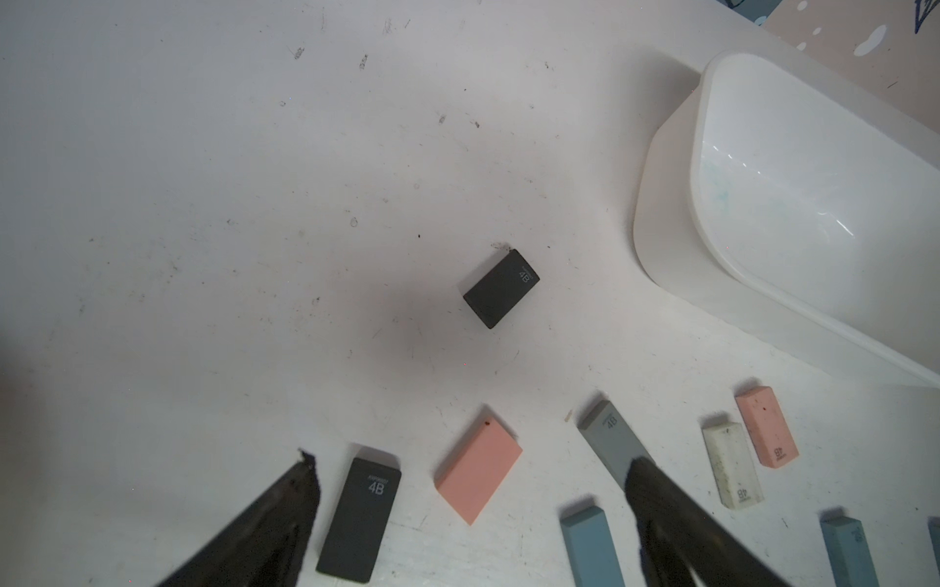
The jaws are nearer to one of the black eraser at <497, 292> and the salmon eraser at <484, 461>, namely the salmon eraser.
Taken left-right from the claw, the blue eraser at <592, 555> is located 6.7 cm right.
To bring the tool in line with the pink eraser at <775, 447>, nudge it right.
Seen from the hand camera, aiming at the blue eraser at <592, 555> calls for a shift down.
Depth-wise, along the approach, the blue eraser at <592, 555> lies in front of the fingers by 3.4 cm.
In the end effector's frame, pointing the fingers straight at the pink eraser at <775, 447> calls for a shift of 20.5 cm right and 10.1 cm down.
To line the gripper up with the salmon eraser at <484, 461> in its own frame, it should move 0.9 cm right and 6.8 cm down.
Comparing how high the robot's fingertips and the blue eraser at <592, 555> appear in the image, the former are higher.
